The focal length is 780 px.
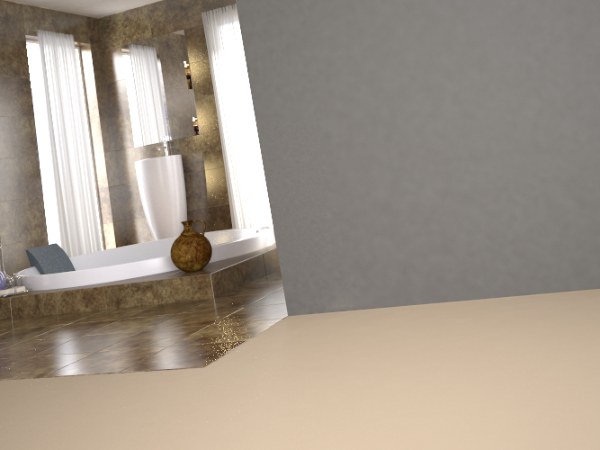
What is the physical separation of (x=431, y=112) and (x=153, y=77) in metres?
5.28

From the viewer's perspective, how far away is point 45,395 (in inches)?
105

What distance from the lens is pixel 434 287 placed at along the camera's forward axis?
3.12m

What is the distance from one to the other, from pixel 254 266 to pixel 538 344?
2505mm

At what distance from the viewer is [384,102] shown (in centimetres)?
309

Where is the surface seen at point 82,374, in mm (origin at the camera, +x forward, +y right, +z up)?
(2876, -761, -508)

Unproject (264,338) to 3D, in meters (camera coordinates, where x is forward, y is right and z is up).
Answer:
(2.99, -0.13, -0.39)

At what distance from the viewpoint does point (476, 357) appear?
7.52 feet

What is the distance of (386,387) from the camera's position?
2.15 m

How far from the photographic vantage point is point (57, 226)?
8065 mm

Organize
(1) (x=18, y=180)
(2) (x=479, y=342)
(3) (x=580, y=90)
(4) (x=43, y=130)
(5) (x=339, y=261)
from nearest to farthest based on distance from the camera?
(2) (x=479, y=342)
(3) (x=580, y=90)
(5) (x=339, y=261)
(1) (x=18, y=180)
(4) (x=43, y=130)

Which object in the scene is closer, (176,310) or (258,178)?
(176,310)

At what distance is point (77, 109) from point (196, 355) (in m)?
5.20

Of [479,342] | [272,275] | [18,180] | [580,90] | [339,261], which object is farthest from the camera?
[18,180]

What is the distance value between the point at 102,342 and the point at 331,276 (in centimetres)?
101

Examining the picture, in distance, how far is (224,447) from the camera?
6.21 feet

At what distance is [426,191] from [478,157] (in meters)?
0.23

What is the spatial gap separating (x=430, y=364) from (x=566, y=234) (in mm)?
932

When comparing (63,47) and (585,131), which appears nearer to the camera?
(585,131)

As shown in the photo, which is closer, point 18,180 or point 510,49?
point 510,49

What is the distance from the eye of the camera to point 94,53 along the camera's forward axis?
7874 mm

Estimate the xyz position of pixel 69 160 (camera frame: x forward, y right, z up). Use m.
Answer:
(7.29, -2.17, 0.58)

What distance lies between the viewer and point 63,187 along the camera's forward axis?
719cm
